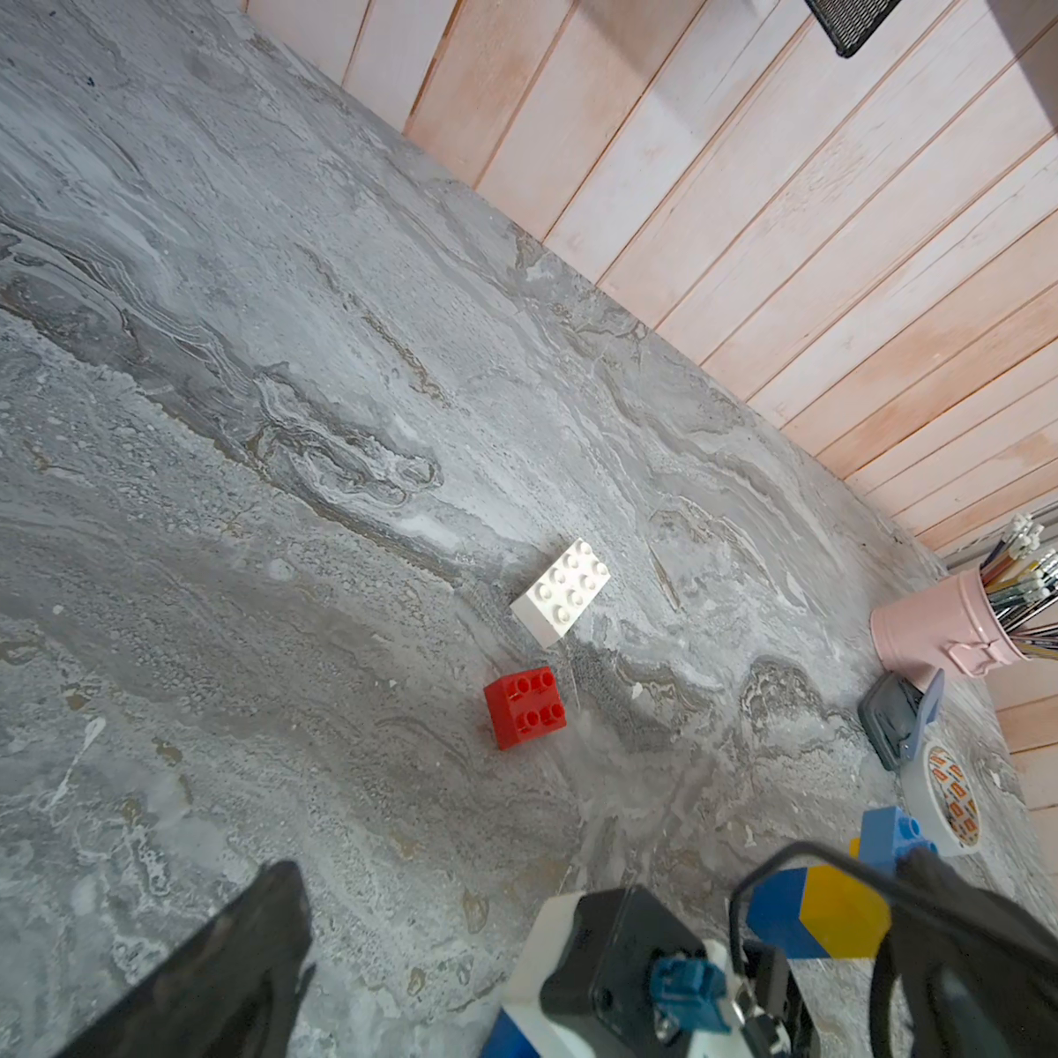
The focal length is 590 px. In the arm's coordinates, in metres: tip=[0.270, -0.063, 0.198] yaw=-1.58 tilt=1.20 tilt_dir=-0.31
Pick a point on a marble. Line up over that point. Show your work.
Marble: at (201, 406)
Going straight down, the gripper lands at: (288, 947)
Offset right in the image ≈ -0.099 m
Offset up in the image ≈ 0.197 m
Image right, in the arm's axes = (cos(yaw), sin(yaw)) = (cos(-1.58), sin(-1.58)) = (-0.009, -1.000)
Image up, in the arm's axes = (-sin(yaw), cos(yaw)) = (1.000, -0.009)
Move = offset right · image right + offset up · image up = -0.099 · (-0.009, -1.000) + 0.197 · (1.000, -0.009) = (0.198, 0.097) m
Goal = tip + move = (0.270, -0.063) + (0.198, 0.097) = (0.468, 0.034) m
Length of the move = √(0.198² + 0.097²) = 0.220 m
Lined up to begin with (within 0.02 m)? 0.220 ≥ 0.02, so no
